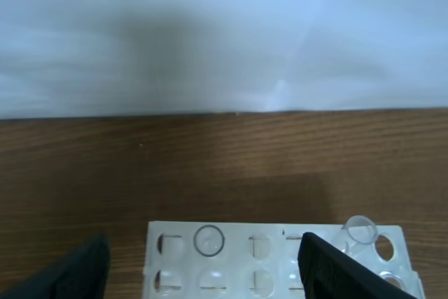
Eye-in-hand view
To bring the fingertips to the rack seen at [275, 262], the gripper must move 4.7 centimeters right, 7.3 centimeters down and 5.9 centimeters forward.
